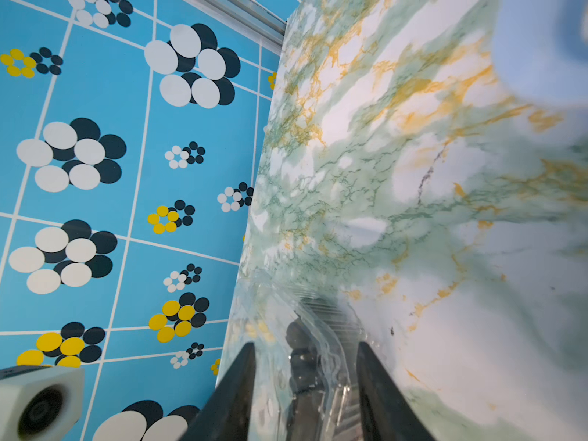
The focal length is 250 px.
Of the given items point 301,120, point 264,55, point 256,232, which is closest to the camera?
point 301,120

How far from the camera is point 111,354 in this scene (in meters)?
0.426

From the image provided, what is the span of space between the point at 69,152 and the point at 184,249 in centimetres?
21.0

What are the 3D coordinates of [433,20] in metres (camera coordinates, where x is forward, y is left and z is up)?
(0.167, -0.097, 0.130)

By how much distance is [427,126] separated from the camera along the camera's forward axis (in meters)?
0.159

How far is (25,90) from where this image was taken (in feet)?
1.076

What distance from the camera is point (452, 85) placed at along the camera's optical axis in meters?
0.148

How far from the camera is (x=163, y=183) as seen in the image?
0.420 meters

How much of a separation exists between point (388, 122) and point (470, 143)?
66 millimetres

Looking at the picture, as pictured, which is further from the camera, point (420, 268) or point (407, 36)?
point (407, 36)

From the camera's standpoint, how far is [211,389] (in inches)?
20.59

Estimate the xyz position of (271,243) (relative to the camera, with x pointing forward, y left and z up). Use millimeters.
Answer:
(327, 28, -28)

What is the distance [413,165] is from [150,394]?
0.570 meters

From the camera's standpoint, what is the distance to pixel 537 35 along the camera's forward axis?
0.379 ft

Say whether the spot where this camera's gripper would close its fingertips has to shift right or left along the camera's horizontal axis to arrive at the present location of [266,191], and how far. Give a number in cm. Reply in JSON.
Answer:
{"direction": "left", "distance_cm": 4.3}

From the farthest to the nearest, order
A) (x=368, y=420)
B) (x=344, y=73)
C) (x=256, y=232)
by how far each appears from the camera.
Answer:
(x=256, y=232) > (x=344, y=73) > (x=368, y=420)

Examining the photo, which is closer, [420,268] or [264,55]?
[420,268]

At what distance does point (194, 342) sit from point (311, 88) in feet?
1.549

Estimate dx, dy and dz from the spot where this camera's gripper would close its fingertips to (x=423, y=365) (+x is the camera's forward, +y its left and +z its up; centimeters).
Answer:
(4.3, -7.1, -2.7)

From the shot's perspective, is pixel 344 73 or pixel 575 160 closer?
pixel 575 160

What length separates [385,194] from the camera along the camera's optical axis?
0.589 ft

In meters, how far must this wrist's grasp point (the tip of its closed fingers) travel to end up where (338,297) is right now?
0.115

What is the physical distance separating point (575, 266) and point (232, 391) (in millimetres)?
134

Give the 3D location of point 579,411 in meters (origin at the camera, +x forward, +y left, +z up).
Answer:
(0.089, -0.105, -0.066)

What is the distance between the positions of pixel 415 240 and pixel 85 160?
45.0 cm

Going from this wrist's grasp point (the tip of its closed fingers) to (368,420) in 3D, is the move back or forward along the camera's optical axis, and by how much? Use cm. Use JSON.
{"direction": "back", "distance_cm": 3.5}

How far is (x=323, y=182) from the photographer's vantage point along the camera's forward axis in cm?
24.7
